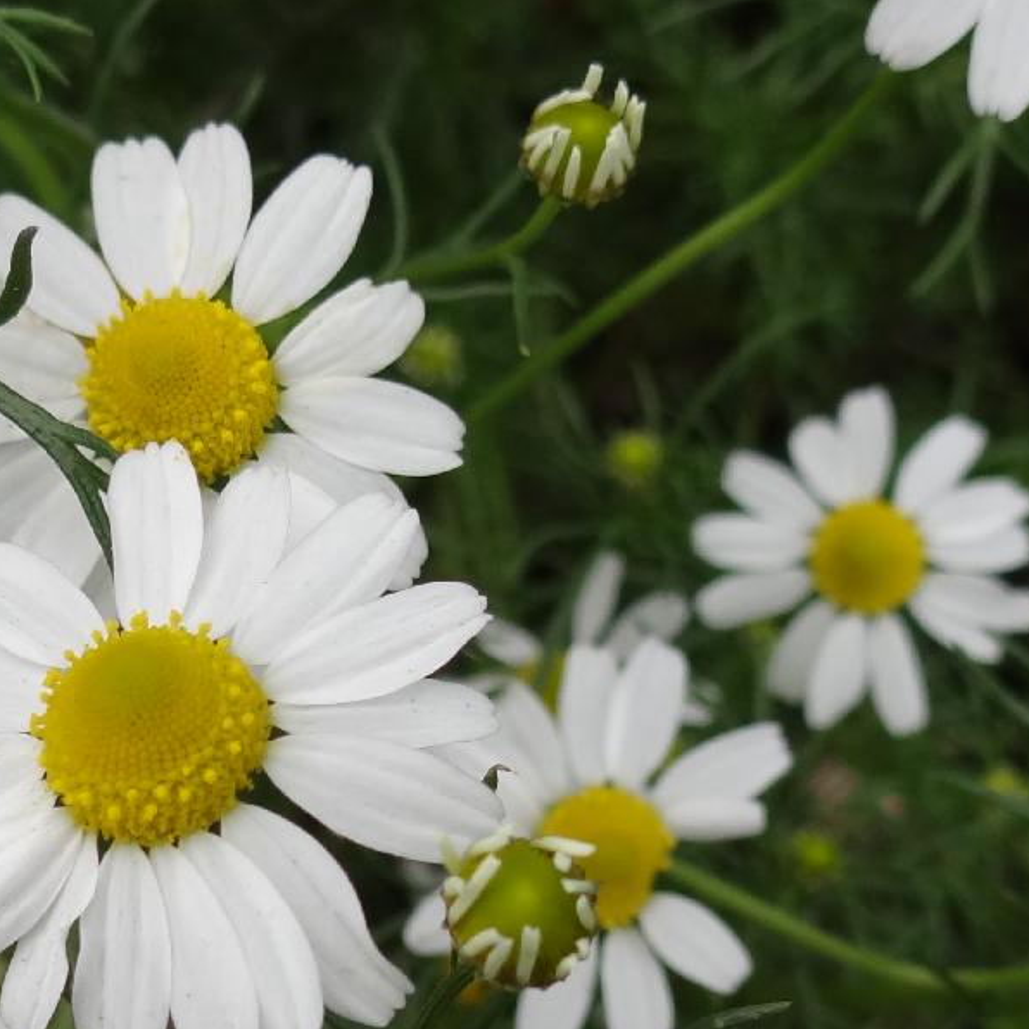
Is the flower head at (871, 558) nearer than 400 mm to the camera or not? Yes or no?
Yes.
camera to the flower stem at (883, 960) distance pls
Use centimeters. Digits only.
20.0
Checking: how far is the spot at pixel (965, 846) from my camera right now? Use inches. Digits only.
9.6
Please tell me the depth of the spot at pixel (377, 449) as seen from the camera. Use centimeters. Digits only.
17.3
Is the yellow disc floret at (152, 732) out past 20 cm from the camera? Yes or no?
No.
